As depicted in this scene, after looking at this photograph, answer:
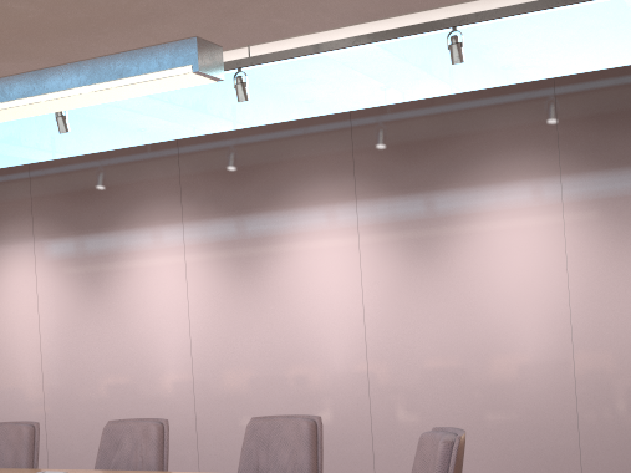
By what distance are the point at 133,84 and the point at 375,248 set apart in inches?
165

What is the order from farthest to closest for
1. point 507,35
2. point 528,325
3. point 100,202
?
1. point 100,202
2. point 507,35
3. point 528,325

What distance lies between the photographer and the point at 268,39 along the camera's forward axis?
6546 millimetres

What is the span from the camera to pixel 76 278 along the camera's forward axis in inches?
376

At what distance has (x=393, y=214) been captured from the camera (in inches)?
328

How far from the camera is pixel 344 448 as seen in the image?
840 cm

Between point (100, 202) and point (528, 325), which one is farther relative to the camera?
point (100, 202)

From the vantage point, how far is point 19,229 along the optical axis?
388 inches

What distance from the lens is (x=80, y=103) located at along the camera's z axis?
471 centimetres

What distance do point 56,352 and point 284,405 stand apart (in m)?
2.27

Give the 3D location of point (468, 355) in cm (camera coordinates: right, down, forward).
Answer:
(111, 87, 802)

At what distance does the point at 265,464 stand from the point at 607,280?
321cm

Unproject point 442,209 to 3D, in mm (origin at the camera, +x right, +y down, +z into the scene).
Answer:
(932, -193, 8172)

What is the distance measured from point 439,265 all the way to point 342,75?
71.8 inches

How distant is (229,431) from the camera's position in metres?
8.83

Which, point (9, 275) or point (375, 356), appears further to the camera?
point (9, 275)

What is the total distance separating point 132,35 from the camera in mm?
6259

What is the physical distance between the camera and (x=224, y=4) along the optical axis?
582 centimetres

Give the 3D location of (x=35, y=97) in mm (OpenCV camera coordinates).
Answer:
(-1169, -577, 4636)

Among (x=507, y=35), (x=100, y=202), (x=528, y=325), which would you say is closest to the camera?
(x=528, y=325)

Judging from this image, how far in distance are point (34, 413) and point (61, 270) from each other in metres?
1.31

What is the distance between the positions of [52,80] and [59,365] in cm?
542

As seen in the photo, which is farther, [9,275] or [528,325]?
[9,275]
